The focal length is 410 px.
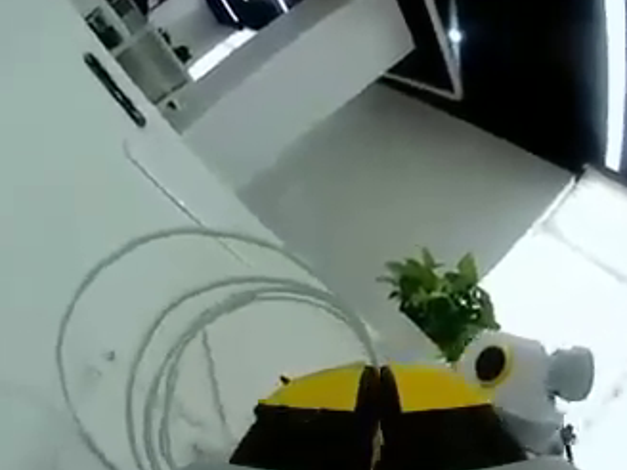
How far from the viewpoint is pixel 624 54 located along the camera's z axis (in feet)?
4.306

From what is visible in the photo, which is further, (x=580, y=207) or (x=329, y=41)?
(x=329, y=41)

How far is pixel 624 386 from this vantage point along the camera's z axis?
1587mm

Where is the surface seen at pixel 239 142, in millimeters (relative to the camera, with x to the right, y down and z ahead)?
(-523, -632, 2734)

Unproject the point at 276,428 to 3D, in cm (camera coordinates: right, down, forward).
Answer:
(-0.9, 4.4, 8.3)

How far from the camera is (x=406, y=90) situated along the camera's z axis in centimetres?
357.7

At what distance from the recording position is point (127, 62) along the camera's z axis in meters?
1.786

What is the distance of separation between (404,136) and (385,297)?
143.8 centimetres

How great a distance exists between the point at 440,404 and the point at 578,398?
0.175m

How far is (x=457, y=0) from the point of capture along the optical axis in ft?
8.123

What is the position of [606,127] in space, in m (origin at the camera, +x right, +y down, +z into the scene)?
(1.610, -0.554, 1.734)

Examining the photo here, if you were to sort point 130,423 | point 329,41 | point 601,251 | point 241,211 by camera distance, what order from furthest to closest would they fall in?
point 329,41 > point 601,251 > point 241,211 > point 130,423

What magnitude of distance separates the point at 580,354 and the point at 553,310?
2.238m

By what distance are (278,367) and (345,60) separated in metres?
2.773

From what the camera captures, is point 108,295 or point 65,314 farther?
point 108,295

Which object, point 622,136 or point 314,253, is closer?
point 622,136

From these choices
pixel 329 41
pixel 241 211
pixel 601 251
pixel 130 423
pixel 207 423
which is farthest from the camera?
pixel 329 41

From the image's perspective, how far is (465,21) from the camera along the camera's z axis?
257.4 centimetres

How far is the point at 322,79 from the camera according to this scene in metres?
2.732

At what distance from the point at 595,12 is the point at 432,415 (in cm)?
256.5

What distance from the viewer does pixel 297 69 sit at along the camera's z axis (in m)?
2.620

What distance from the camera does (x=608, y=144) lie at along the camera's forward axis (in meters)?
1.818

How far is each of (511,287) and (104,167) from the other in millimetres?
2393
